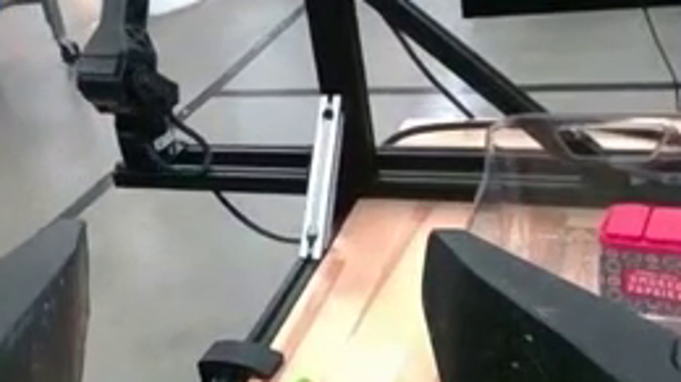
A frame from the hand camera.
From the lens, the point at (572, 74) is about 303.2 cm away.
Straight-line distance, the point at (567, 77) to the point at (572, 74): 1.9 cm.
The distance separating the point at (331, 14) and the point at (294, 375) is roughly 31.5 cm.
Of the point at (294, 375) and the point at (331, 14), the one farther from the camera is the point at (331, 14).
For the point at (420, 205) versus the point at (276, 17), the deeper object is the point at (276, 17).
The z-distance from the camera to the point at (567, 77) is 304.1 cm.
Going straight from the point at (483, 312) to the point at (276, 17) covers 405.8 cm.
